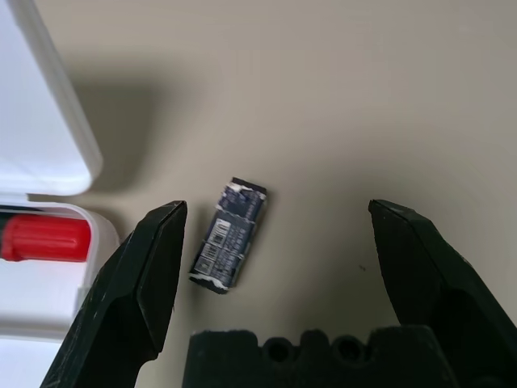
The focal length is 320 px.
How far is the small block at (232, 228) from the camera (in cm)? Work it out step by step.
Physical size ≈ 4.3 cm
Edge pixels: (208, 288), (251, 183)
Size in pixels = √((251 - 208)² + (288 - 183)²) = 113 px
Depth = focal length × physical size / size in pixels = 320 × 4.3 / 113 = 12.2 cm
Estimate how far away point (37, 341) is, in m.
0.118
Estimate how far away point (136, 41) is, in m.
0.166
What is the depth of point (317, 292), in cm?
12.5
